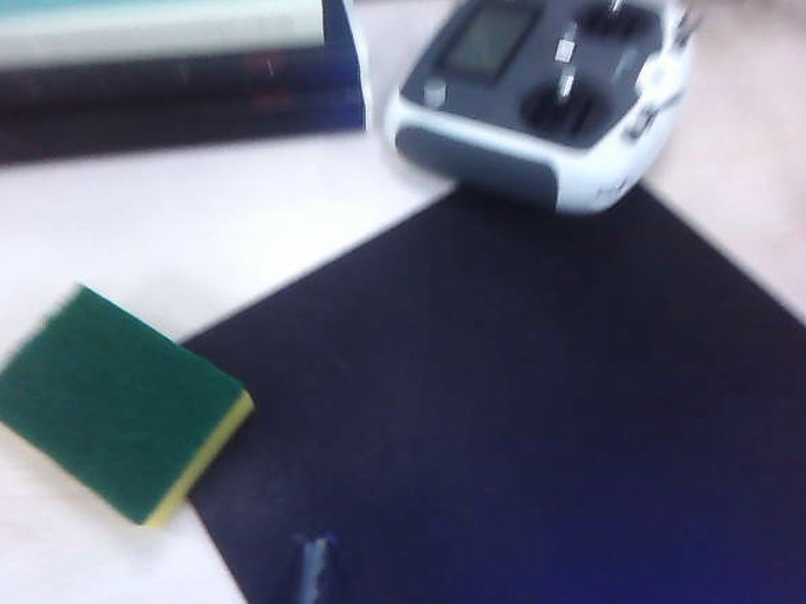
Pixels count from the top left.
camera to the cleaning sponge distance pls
about 27.7 cm
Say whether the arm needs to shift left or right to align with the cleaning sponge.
left
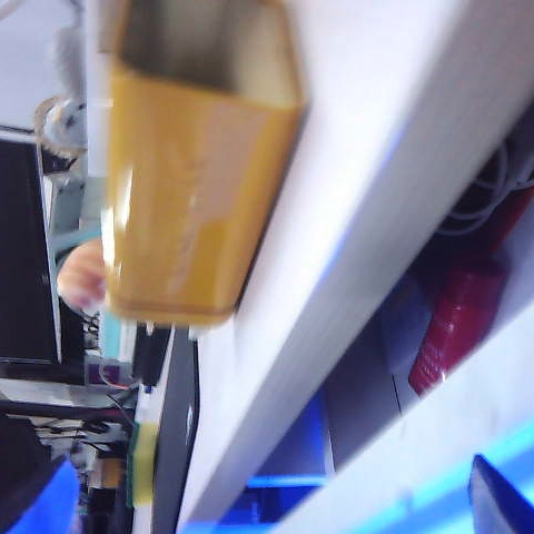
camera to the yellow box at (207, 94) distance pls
about 14.1 cm
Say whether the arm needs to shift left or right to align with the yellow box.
left
